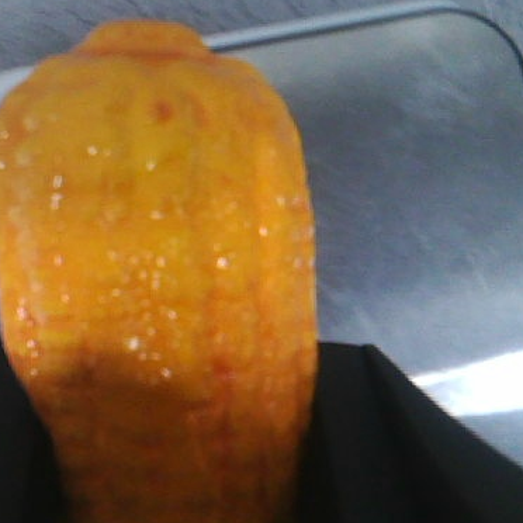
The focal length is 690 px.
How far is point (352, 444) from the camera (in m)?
0.089
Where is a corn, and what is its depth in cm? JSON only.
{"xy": [149, 203], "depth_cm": 8.3}
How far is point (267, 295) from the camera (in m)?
0.089
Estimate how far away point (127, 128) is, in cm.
8.4
